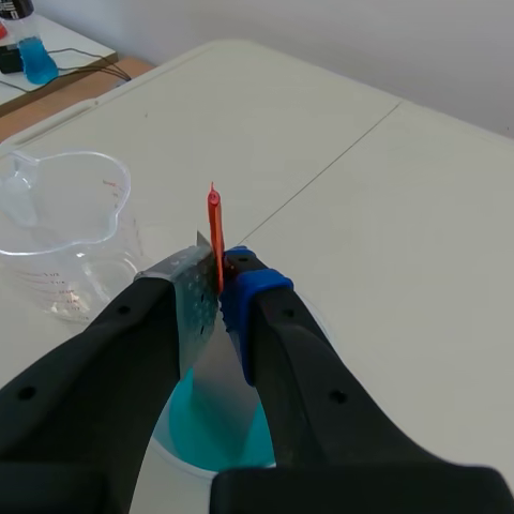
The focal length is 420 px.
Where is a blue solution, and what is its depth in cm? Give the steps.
Pixel: (40, 66)
Opposite edges: (23, 66), (47, 54)
Apparent size = √((47 - 23)² + (66 - 54)²) = 27 px
Actual size ≈ 5.7 cm
Distance from the camera = focal length × actual size / apparent size = 420 × 5.7 / 27 = 88.7 cm
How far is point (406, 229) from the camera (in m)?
0.34
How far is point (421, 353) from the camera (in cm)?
27.5
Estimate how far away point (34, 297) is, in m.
0.31
